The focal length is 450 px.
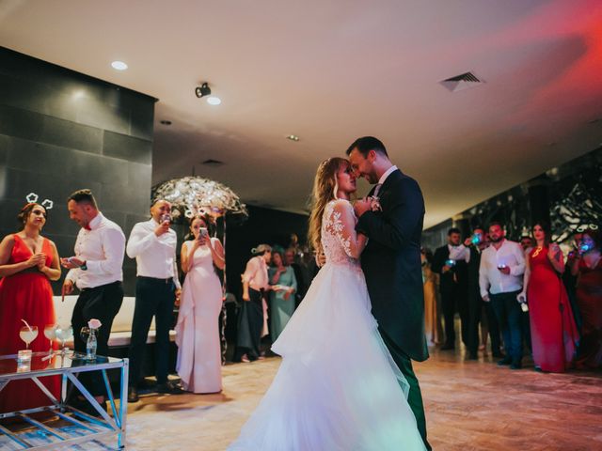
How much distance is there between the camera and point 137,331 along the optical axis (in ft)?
13.0

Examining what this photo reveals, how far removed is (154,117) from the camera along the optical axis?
5973 millimetres

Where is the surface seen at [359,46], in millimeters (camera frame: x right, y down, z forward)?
(559, -1702, 4250)

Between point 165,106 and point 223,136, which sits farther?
point 223,136

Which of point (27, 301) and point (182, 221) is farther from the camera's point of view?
point (182, 221)

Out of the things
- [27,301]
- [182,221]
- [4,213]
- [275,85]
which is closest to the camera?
[27,301]

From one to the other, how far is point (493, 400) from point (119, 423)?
9.35ft

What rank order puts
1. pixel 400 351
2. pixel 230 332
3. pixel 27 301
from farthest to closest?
pixel 230 332, pixel 27 301, pixel 400 351

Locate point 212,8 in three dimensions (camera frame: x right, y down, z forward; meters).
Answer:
(-0.73, -1.78, 3.67)

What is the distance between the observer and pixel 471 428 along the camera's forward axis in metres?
2.90

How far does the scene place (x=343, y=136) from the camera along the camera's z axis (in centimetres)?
670

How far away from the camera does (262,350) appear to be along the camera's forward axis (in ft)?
23.5

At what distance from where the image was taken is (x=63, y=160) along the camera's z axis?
4578 millimetres

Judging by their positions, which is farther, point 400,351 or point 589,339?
point 589,339

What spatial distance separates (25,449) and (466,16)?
4.33m

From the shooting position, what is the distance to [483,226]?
11375 mm

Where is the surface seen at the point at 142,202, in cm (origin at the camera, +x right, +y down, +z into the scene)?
(-182, -27, 514)

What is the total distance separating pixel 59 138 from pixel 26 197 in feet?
2.38

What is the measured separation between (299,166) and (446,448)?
6164 millimetres

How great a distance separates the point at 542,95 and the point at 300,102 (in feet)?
9.59

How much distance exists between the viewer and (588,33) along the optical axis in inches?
163

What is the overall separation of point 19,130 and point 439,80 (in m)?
4.36

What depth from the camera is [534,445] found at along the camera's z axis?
2.58 meters
